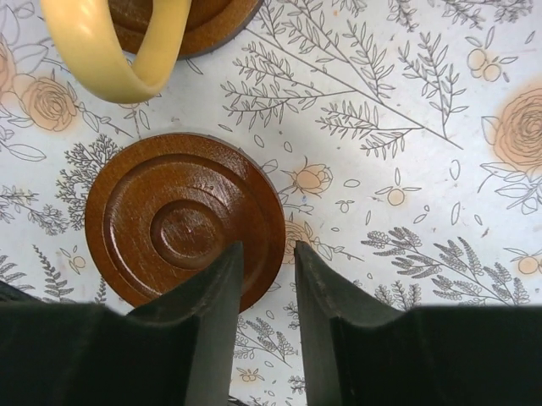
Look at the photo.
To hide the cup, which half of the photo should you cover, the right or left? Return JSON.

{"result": "left"}

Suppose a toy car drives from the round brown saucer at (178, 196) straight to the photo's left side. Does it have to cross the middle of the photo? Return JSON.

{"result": "no"}

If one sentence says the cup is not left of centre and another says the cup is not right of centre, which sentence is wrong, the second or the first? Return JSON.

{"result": "the first"}

